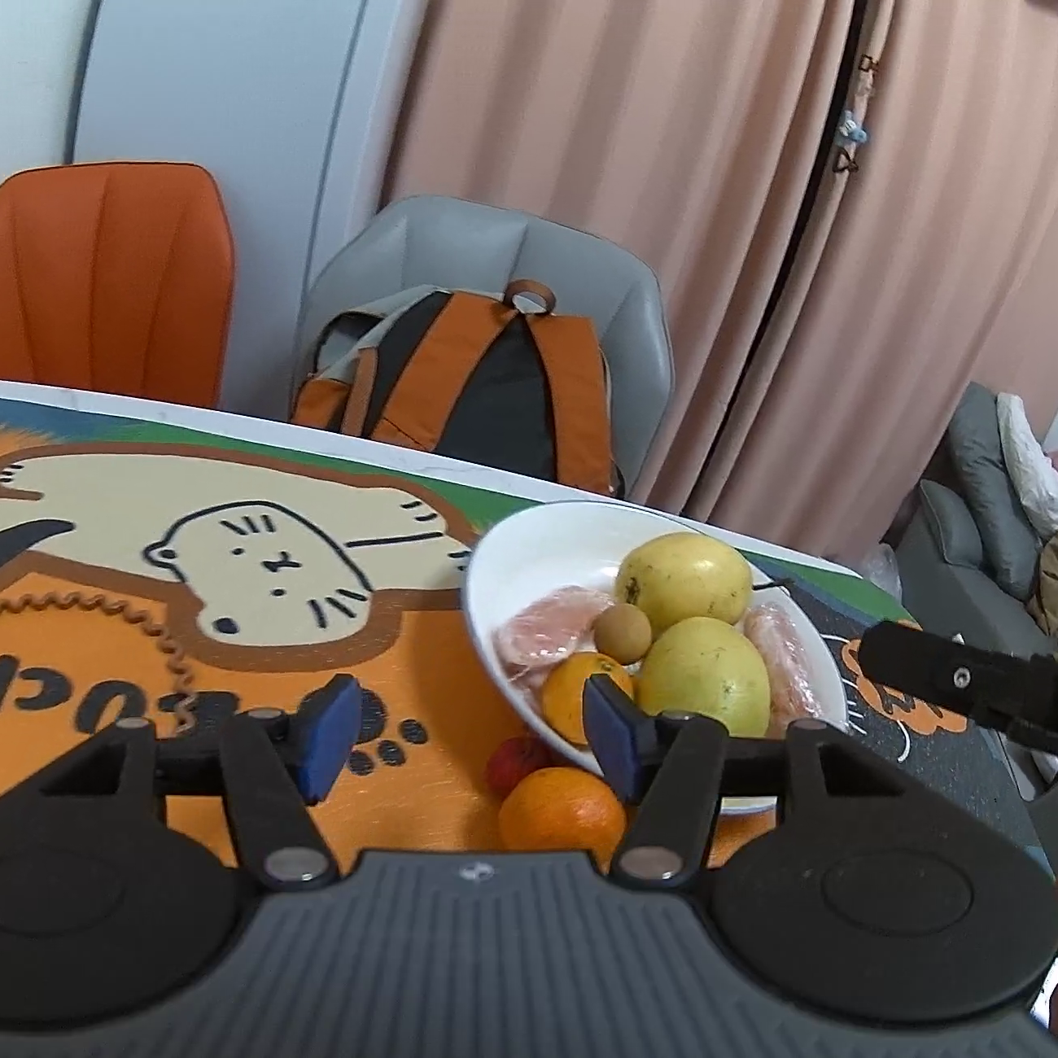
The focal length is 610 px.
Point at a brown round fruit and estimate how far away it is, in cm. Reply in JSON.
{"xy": [622, 630], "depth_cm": 25.5}
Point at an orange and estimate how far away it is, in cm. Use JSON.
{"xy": [554, 810], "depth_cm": 18.6}
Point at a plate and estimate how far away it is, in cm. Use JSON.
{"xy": [545, 548], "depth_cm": 32.0}
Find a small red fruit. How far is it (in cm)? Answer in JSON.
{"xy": [522, 754], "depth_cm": 22.1}
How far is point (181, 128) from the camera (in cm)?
71.7
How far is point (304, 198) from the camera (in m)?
0.82
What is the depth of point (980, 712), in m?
0.11
